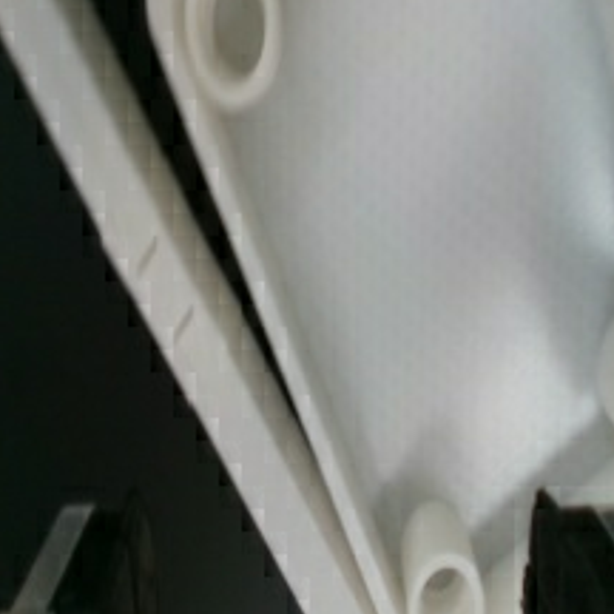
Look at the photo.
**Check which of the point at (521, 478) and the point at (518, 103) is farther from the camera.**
The point at (521, 478)

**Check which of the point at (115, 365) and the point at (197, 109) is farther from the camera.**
The point at (115, 365)

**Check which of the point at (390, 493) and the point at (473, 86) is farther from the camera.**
The point at (390, 493)

